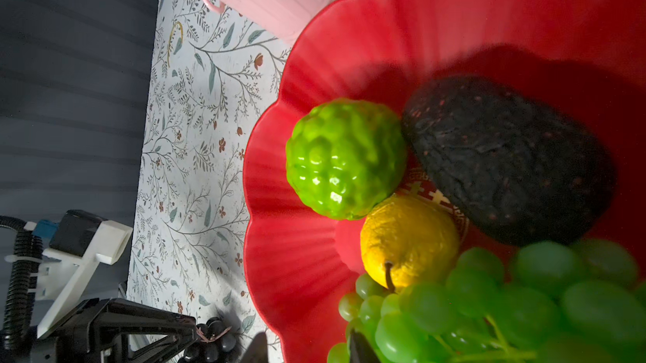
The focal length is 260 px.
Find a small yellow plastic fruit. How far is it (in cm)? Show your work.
Location: (408, 234)
Edge pixels: (393, 283), (425, 201)
Size in pixels = √((425 - 393)² + (283 - 201)²) = 88 px
Physical size ≈ 4.5 cm
Distance = focal length · physical size / size in pixels = 260 · 4.5 / 88 = 13.3 cm
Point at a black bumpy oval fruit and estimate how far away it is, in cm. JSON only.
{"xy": [517, 164], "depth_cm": 9.6}
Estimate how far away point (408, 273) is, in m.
0.123
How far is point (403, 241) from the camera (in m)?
0.123
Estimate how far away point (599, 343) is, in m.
0.073
